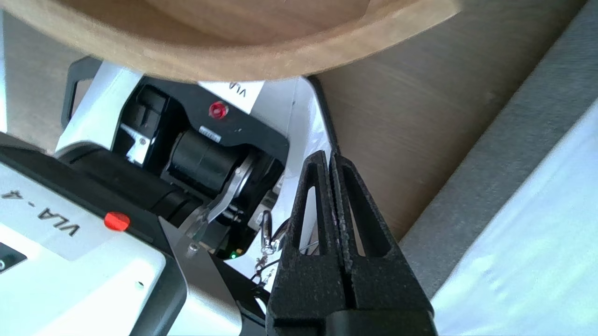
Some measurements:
Prompt: Quick one: depth of the point at (110, 179)?
Response: 35.0 centimetres.

Prompt: what depth is the point at (350, 86) at
Response: 75.3 centimetres.

Prompt: From the camera's point of view, which is nearer: the point at (82, 153) or the point at (496, 236)?
Response: The point at (82, 153).

Prompt: How much distance separates the camera from the point at (457, 176)?
Response: 63.5 centimetres.

Prompt: between the point at (174, 283) and the point at (484, 154) which is further from camera
Response: The point at (484, 154).

Prompt: How far is the point at (496, 236) to the point at (484, 154)?
Response: 20.0 centimetres.

